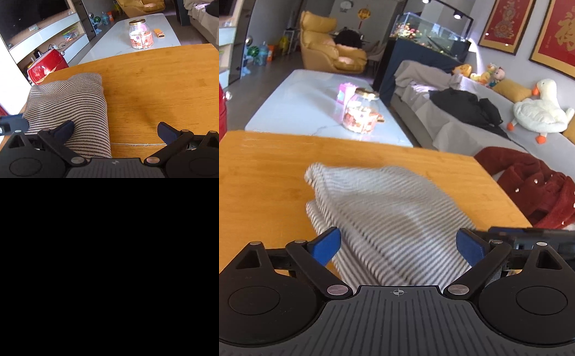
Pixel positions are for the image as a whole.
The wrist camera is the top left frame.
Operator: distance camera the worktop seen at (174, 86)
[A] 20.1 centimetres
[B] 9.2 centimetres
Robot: A
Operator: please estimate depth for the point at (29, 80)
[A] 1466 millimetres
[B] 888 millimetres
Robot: A
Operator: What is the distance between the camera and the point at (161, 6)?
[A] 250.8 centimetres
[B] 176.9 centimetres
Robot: B
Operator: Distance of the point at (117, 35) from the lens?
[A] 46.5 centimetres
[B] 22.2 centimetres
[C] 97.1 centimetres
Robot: C
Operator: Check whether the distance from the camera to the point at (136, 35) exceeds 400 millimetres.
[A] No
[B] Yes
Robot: B
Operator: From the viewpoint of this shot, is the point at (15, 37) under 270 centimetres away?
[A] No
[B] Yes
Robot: B
